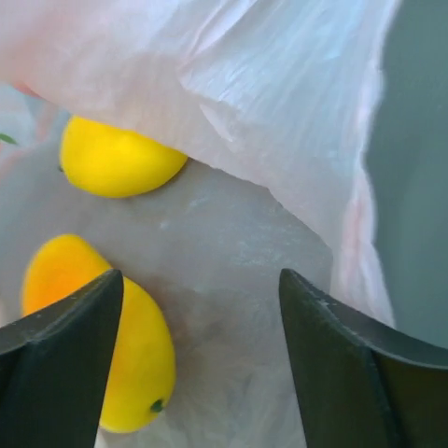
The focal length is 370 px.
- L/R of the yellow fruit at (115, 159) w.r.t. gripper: left
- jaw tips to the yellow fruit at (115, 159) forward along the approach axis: 8 cm
